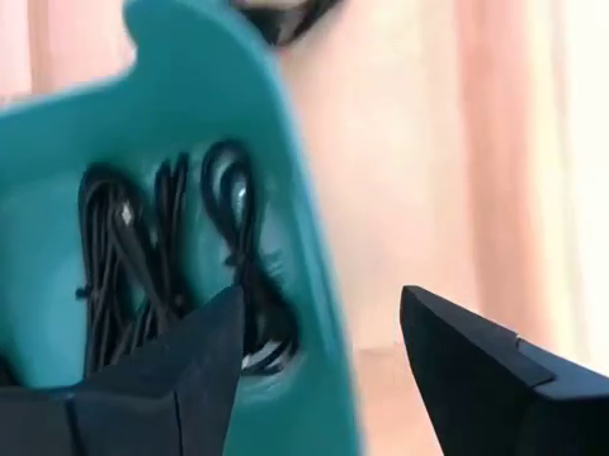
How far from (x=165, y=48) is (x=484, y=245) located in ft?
0.58

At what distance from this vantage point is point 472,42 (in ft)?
0.72

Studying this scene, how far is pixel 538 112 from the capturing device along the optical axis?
0.22 meters

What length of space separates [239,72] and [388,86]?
109 millimetres

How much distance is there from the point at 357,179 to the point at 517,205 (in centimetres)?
8.4

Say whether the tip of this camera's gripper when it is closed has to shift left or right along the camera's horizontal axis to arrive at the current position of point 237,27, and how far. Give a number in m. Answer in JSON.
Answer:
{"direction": "left", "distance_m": 0.024}

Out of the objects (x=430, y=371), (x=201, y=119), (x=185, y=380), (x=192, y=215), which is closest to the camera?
(x=185, y=380)

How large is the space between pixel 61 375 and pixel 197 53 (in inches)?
8.17

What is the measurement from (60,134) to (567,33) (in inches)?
10.34

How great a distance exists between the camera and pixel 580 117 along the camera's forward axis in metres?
0.21

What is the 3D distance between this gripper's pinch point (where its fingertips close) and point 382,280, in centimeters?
11.9

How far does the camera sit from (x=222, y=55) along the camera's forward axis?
13.7 cm

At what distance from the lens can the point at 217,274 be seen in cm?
22.8

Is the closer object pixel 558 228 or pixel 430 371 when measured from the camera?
pixel 430 371

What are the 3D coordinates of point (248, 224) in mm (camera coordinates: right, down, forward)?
(-31, -2, 221)

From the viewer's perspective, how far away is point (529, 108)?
0.711ft

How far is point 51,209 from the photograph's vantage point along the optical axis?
0.24 m

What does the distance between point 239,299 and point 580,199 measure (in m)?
0.20

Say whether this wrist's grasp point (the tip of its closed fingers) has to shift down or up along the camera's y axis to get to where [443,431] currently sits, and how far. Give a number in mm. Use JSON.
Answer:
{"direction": "down", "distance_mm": 24}

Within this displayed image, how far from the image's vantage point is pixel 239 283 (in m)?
0.22

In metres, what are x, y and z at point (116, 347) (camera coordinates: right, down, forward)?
(-0.101, 0.064, 0.213)

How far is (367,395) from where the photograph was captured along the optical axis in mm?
223

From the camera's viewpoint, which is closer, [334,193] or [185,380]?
[185,380]

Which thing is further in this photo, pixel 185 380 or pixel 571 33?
pixel 571 33

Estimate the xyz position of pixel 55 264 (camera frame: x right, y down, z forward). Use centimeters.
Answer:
(-15.0, 2.2, 23.8)

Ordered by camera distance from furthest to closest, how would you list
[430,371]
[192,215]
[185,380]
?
[192,215] → [430,371] → [185,380]

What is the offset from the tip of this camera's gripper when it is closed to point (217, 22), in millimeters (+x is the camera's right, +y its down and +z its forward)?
(-31, -77, 5)
